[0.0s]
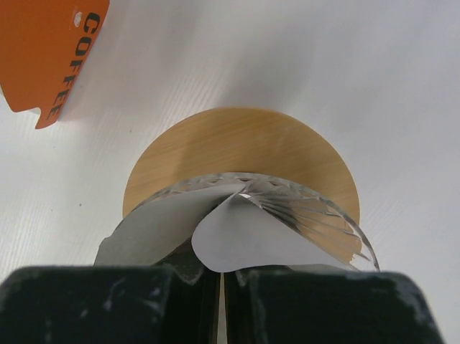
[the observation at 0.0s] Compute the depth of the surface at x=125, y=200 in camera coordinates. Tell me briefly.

Approximately 139 millimeters.

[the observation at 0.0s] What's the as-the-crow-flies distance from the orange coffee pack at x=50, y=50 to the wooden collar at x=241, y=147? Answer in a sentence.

The distance is about 159 millimeters.

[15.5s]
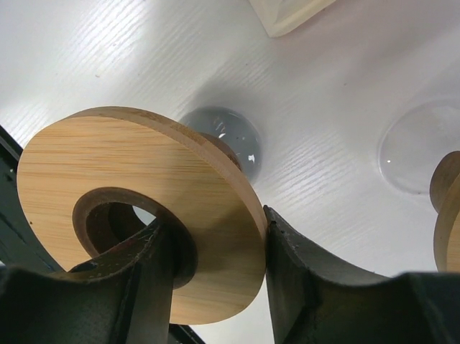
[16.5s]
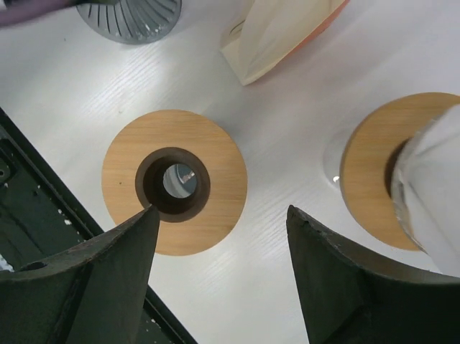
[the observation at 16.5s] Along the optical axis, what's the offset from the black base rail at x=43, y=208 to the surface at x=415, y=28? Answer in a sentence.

That's about -66 millimeters.

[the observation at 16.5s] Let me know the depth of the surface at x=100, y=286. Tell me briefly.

Depth: 78 millimeters.

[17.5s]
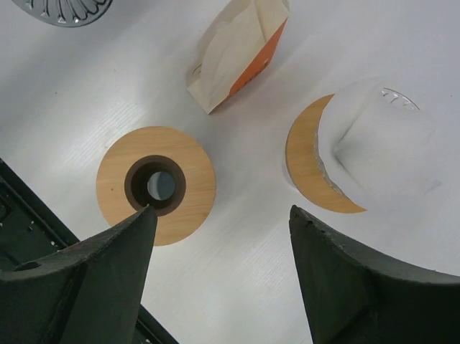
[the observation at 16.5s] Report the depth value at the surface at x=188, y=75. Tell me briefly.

Approximately 351 millimeters.

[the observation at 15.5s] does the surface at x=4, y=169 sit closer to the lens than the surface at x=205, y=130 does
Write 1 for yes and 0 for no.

0

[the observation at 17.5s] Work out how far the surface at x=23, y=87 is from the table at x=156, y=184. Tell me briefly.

Looks like 304 millimeters.

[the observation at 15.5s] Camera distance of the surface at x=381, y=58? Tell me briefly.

Estimated at 221 millimeters.

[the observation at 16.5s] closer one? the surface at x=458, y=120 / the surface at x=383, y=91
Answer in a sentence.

It's the surface at x=458, y=120.

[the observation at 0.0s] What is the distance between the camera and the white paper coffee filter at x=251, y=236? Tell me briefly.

Looks like 84 millimeters.

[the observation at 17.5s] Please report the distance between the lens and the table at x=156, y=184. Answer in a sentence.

It's about 309 millimeters away.

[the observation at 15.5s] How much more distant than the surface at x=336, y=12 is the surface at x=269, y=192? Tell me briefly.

Around 59 millimeters, I think.

